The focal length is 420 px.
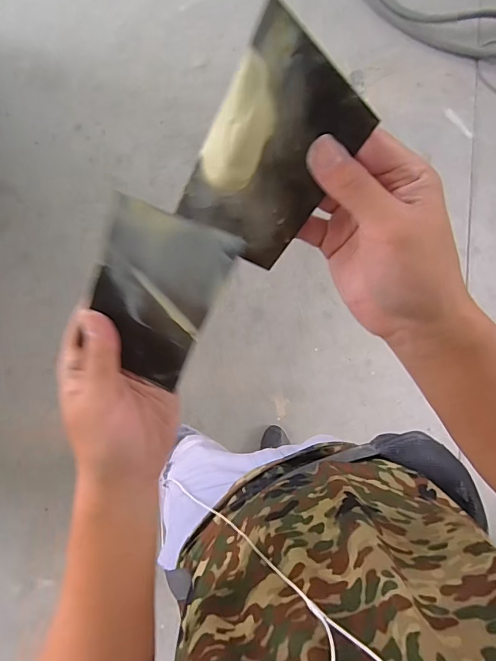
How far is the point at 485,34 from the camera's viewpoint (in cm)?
159.2

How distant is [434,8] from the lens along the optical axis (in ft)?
5.217

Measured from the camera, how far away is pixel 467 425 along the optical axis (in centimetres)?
29.2

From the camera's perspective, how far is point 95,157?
152.5 centimetres

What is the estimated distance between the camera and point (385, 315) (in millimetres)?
255

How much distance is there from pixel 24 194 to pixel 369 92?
1.416 metres

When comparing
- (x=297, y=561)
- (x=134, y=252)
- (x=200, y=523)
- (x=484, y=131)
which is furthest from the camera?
(x=484, y=131)

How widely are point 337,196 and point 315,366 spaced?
119.3 cm

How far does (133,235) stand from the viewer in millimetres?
238

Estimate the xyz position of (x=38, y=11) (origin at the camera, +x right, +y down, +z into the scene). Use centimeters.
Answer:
(-77.8, -118.8, 156.8)

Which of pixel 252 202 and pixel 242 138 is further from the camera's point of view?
pixel 252 202

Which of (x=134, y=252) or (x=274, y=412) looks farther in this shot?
(x=274, y=412)

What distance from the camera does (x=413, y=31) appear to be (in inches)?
62.96

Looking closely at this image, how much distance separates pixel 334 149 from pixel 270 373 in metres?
1.212

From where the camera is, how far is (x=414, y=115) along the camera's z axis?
1.698 metres

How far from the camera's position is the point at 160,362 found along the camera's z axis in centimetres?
29.1

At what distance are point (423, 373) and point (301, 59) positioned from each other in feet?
0.651

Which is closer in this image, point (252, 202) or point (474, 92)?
point (252, 202)

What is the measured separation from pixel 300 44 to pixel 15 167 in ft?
5.324

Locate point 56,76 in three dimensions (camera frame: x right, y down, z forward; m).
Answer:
(-0.694, -0.923, 1.532)

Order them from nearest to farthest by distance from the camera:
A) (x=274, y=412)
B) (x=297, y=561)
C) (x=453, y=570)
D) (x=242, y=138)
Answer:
1. (x=242, y=138)
2. (x=453, y=570)
3. (x=297, y=561)
4. (x=274, y=412)

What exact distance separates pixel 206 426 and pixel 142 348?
3.585 feet

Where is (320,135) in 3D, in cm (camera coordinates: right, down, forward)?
(3.8, -10.3, 22.2)
